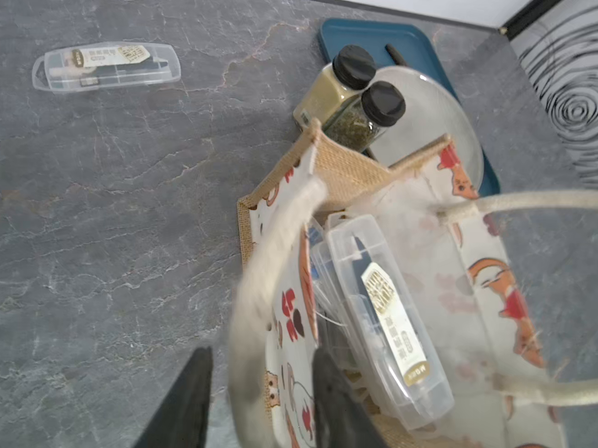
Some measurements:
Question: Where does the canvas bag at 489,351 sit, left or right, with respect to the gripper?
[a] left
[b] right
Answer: b

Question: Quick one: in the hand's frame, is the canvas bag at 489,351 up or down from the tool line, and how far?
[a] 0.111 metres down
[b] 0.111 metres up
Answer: a

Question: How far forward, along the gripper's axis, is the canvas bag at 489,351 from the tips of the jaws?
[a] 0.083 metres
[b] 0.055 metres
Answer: a

